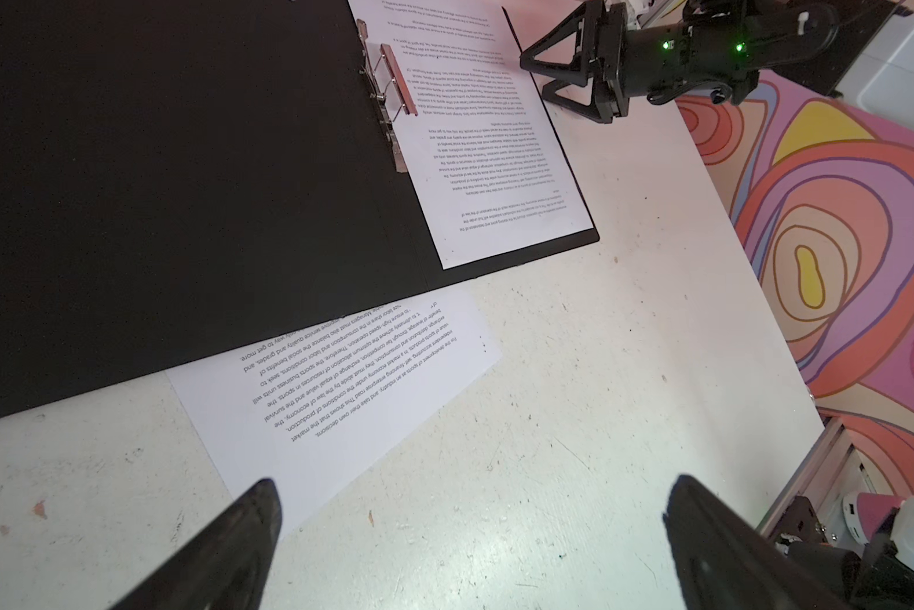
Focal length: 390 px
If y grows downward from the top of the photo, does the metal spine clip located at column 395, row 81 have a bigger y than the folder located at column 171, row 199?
no

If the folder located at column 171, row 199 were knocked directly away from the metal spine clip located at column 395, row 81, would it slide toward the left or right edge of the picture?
left

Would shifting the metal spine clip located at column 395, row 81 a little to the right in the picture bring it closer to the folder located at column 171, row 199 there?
no

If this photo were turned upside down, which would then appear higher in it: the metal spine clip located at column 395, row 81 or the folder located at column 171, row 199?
the folder

